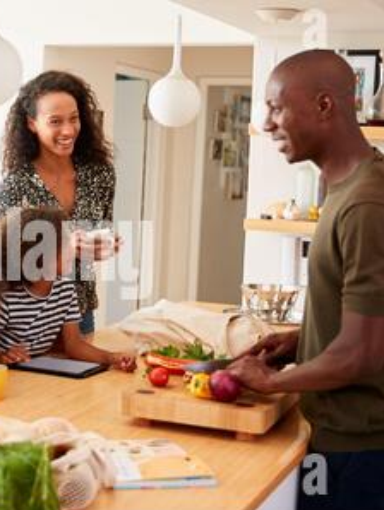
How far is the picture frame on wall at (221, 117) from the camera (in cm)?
768.4
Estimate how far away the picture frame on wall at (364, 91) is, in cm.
403.1
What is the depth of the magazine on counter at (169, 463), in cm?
193.6
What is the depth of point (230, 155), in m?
7.869
